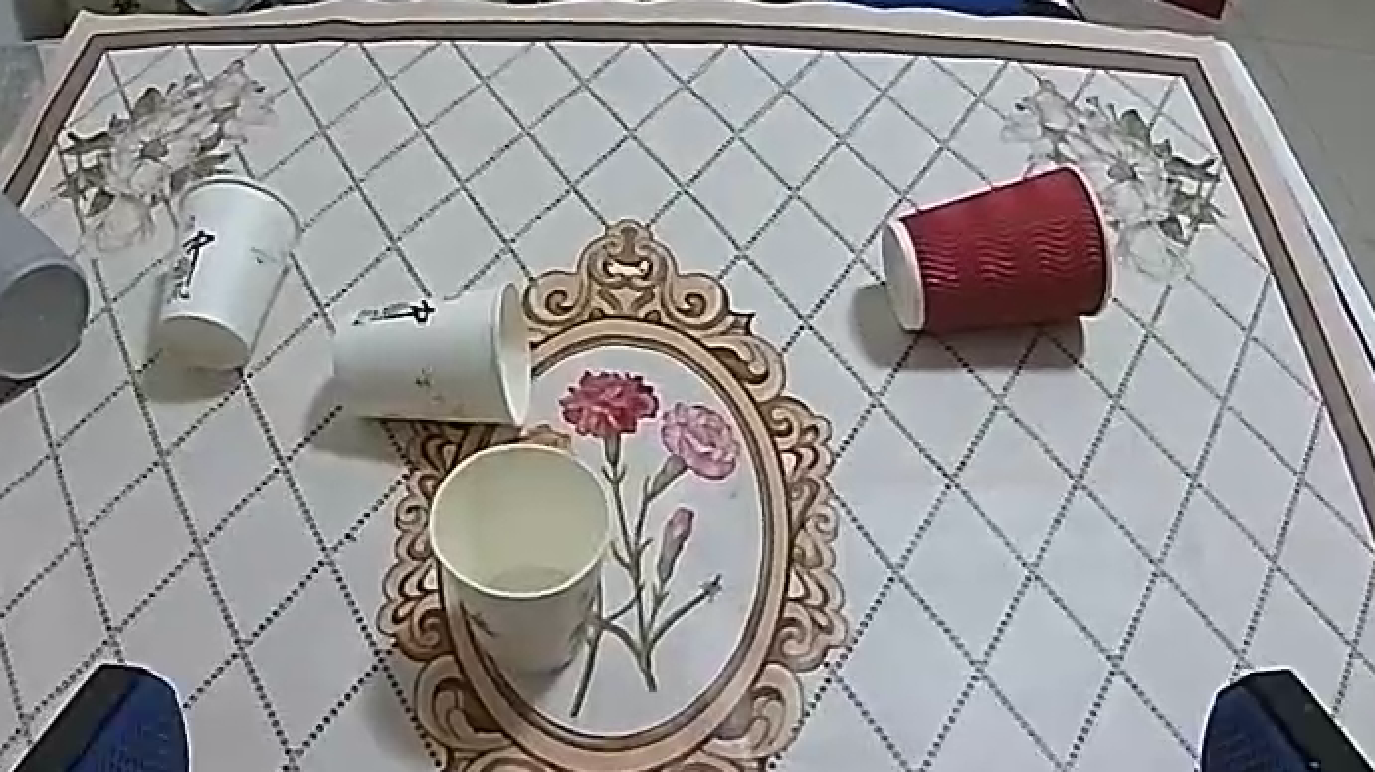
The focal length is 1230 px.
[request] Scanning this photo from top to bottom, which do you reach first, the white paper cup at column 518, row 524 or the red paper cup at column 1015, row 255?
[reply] the red paper cup
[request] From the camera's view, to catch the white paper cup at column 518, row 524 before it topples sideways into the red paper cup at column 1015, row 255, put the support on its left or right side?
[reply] right
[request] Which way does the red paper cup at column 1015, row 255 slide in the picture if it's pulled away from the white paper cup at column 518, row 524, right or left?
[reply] right
